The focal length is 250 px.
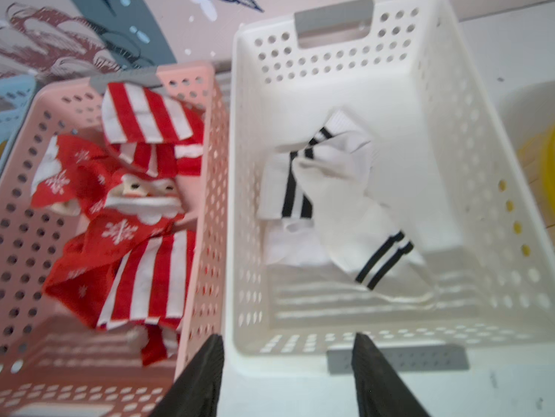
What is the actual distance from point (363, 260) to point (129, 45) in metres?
0.414

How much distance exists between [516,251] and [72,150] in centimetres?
41.4

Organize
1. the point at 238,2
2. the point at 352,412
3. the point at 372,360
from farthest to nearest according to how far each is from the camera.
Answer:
the point at 238,2, the point at 352,412, the point at 372,360

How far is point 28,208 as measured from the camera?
10.54 inches

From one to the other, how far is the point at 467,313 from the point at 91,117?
452mm

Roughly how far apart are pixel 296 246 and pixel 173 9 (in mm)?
327

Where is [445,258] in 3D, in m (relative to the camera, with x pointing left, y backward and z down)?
(-0.159, -0.232, 0.044)

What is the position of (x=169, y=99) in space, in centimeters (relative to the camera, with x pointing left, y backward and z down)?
(11.7, -27.6, -11.2)

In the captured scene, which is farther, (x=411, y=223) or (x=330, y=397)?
(x=411, y=223)

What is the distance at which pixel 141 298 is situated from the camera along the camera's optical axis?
230 millimetres

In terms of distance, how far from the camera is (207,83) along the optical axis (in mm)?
270

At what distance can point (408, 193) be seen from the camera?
0.257 metres

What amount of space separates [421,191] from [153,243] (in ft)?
0.929

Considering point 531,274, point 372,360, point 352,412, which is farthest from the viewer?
point 352,412

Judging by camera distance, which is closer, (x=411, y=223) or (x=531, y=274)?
(x=531, y=274)

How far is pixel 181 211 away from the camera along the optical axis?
27.7cm

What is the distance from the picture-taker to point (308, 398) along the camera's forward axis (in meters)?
0.219

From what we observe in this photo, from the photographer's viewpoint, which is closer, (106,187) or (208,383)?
(208,383)

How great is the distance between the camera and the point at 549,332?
0.145 meters

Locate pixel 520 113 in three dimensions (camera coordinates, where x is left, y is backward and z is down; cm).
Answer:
(-26.7, -26.4, -9.7)

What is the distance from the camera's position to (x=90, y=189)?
0.281 metres

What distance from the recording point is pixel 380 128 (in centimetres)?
28.5

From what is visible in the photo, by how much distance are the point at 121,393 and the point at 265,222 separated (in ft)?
0.596
